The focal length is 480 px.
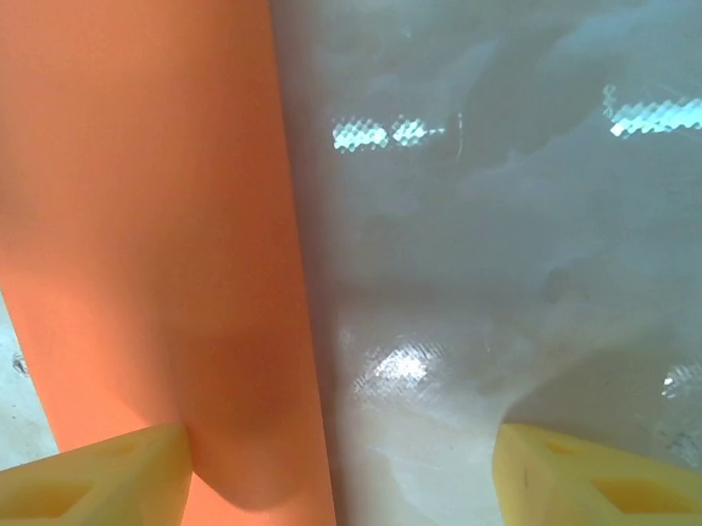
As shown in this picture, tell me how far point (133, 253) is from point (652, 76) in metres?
0.093

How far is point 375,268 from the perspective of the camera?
8.7cm

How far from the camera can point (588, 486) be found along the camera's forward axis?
0.219 ft

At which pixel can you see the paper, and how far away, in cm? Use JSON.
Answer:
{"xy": [133, 212], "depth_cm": 9.1}

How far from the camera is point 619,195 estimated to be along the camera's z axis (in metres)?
0.073

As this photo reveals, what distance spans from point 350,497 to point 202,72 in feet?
0.301

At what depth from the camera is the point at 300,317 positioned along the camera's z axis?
9.2 centimetres

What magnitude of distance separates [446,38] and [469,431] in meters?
0.070

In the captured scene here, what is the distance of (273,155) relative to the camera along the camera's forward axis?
0.277 ft

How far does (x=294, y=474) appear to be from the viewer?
103 mm

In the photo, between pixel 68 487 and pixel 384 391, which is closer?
pixel 68 487

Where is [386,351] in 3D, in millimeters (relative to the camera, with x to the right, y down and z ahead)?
(7, 17, 92)

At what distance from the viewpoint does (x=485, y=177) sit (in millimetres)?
77

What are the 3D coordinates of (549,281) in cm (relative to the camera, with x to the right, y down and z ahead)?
(3.3, 0.3, 8.0)

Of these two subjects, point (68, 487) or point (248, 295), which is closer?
point (68, 487)

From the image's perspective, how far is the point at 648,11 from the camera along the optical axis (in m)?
0.065
